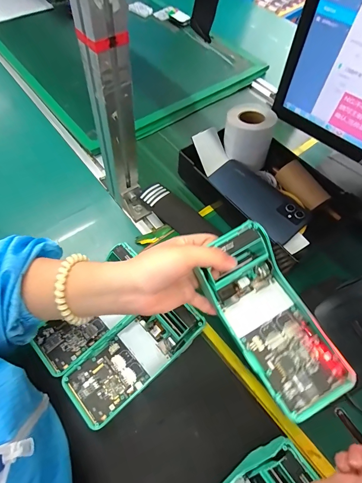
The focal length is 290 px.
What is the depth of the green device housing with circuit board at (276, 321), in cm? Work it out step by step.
Opposite edges: (217, 238), (325, 407)
True size parallel to the image plane ~ 19.6 cm
Size in the image = sqrt((325 - 217)**2 + (407 - 238)**2) = 201 px
Depth = focal length * true size / size in the image = 290 * 19.6 / 201 = 28.3 cm
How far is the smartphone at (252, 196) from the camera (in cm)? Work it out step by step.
Opposite edges: (222, 164), (298, 233)
True size parallel to the image plane ~ 16.0 cm
Size in the image = sqrt((298 - 222)**2 + (233 - 164)**2) = 103 px
Depth = focal length * true size / size in the image = 290 * 16.0 / 103 = 45.0 cm
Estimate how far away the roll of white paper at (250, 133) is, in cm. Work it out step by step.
Opposite edges: (266, 105), (248, 167)
True size parallel to the image plane ~ 11.0 cm
Size in the image = sqrt((266 - 248)**2 + (167 - 105)**2) = 65 px
Depth = focal length * true size / size in the image = 290 * 11.0 / 65 = 49.1 cm
